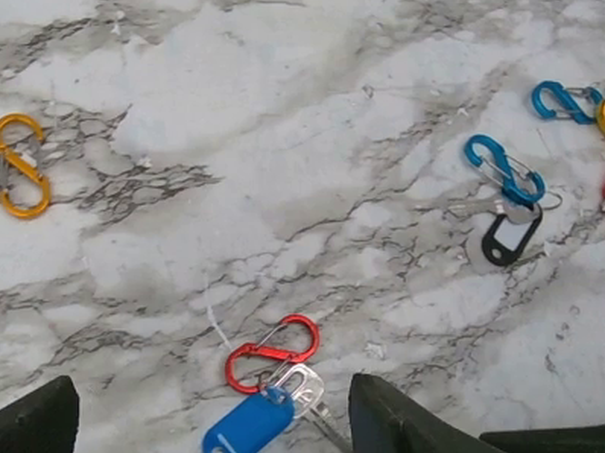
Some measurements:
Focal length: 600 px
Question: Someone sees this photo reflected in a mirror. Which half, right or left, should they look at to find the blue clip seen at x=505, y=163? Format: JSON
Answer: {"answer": "left"}

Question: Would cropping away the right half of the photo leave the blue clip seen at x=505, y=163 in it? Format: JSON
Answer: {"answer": "no"}

